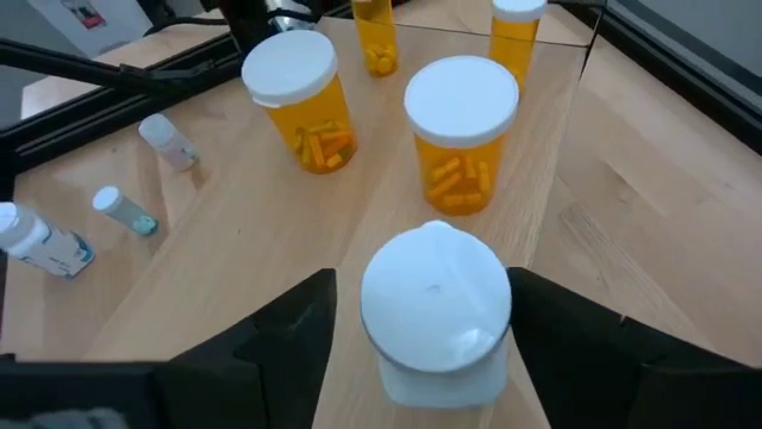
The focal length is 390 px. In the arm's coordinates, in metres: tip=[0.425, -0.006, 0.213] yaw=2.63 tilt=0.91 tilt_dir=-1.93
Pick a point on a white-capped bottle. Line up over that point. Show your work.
White-capped bottle: pixel (435, 312)
Going straight down, the gripper lands at: (419, 281)
Gap right in the picture ≈ 0.005 m
Gap up in the picture ≈ -0.012 m
Picture right, in the arm's axes = (cos(yaw), sin(yaw)) = (cos(2.63), sin(2.63)) = (-0.872, 0.490)
Picture up, in the arm's axes = (-sin(yaw), cos(yaw)) = (-0.490, -0.872)
Move = gap right × picture right + gap up × picture up = 0.005 × (-0.872, 0.490) + (-0.012) × (-0.490, -0.872) = (0.002, 0.013) m
Goal = tip + move = (0.425, -0.006) + (0.002, 0.013) = (0.427, 0.007) m
Length of the move = √(0.002² + 0.013²) = 0.013 m
Already lined up (within 0.02 m)? 0.013 < 0.02, so yes
